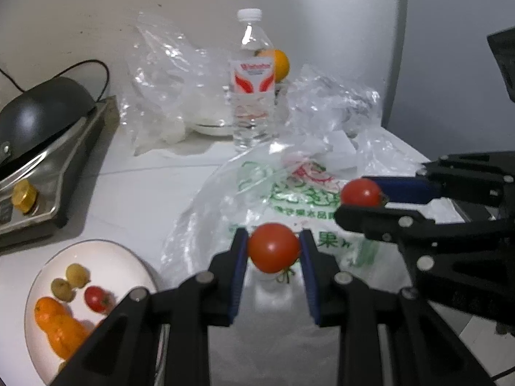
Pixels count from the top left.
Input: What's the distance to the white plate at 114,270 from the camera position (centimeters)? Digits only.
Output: 17
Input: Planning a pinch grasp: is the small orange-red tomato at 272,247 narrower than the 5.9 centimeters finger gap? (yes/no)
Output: yes
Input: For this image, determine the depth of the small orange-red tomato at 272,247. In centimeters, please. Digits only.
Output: 11
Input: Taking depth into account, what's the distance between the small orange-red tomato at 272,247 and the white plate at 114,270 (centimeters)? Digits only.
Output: 18
